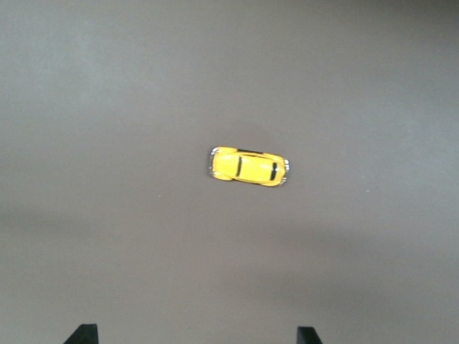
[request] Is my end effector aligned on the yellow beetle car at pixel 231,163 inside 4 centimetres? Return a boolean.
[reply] false
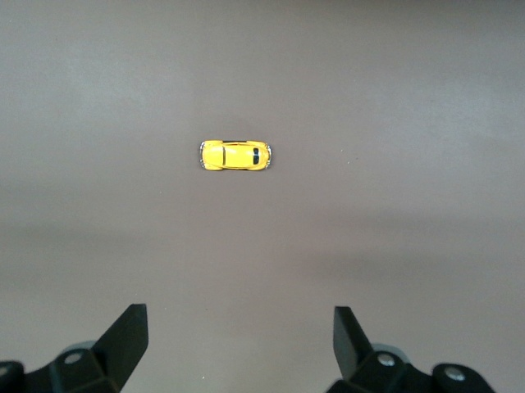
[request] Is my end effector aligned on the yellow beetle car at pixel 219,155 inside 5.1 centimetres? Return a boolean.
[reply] false
